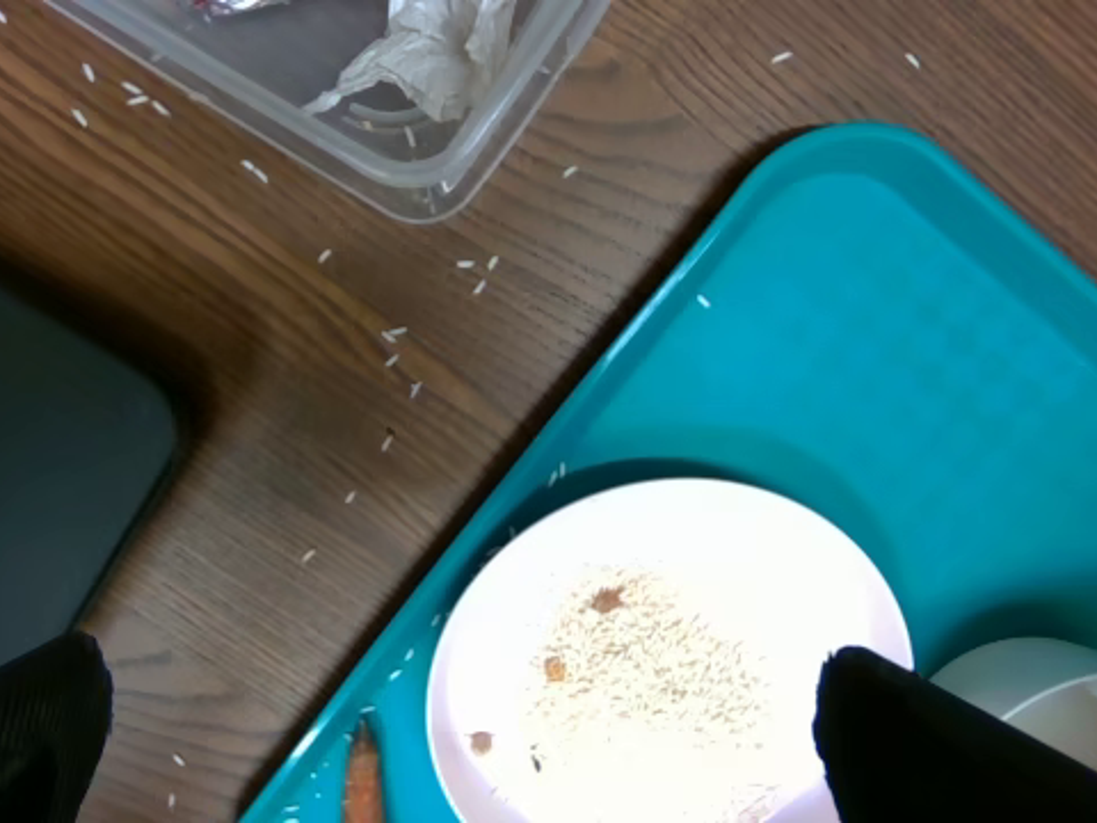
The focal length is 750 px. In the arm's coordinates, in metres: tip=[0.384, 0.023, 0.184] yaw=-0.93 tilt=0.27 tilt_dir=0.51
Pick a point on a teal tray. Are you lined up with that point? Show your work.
Teal tray: at (908, 376)
Spot straight below the gripper: (444, 410)
Gap right in the picture ≈ 0.175 m
Gap up in the picture ≈ 0.015 m
Picture right, in the arm's axes = (cos(yaw), sin(yaw)) = (cos(-0.93), sin(-0.93)) = (0.598, -0.802)
Picture up, in the arm's axes = (-sin(yaw), cos(yaw)) = (0.802, 0.598)
Move = gap right × picture right + gap up × picture up = 0.175 × (0.598, -0.802) + 0.015 × (0.802, 0.598) = (0.117, -0.131) m
Target = tip + move = (0.384, 0.023) + (0.117, -0.131) = (0.501, -0.108) m
Distance to move = √(0.117² + (-0.131)²) = 0.176 m
Lined up (within 0.02 m)? 0.176 ≥ 0.02, so no
